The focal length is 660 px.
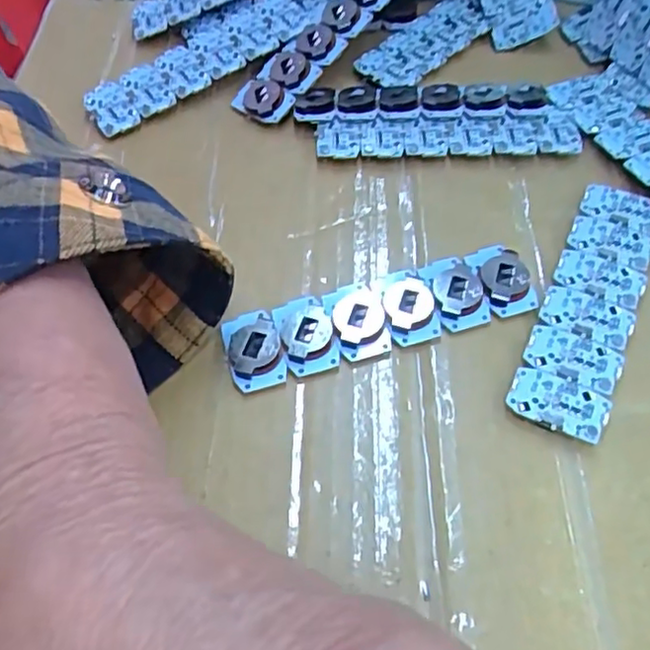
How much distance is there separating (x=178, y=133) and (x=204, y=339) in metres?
0.115

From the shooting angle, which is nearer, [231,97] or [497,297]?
[497,297]

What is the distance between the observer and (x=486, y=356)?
0.723ft

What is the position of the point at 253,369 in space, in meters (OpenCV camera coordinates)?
(-0.023, 0.015, 0.214)

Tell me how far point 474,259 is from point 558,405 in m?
0.062

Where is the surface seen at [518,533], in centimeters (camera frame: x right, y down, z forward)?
(5.4, 5.9, 18.5)

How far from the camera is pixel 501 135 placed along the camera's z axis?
27.2 cm

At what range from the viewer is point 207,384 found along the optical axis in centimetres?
21.6

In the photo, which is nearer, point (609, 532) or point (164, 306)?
point (609, 532)

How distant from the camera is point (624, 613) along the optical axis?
0.174 meters

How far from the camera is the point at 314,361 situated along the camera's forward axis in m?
0.217

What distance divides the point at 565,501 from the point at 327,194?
5.69 inches

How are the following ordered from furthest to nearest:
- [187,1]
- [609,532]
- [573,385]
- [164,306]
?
1. [187,1]
2. [164,306]
3. [573,385]
4. [609,532]

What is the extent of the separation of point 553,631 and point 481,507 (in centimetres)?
3.6

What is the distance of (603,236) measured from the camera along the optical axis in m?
0.240

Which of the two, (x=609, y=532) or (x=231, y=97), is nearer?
(x=609, y=532)

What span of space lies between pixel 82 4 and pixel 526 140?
24.8 cm

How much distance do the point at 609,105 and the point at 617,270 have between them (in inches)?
3.57

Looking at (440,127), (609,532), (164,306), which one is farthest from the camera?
(440,127)

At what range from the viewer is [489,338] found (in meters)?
0.224

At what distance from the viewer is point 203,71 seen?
29.7 centimetres

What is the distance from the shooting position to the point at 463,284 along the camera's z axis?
8.97 inches

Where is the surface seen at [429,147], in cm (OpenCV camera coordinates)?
(4.3, -7.3, 27.0)
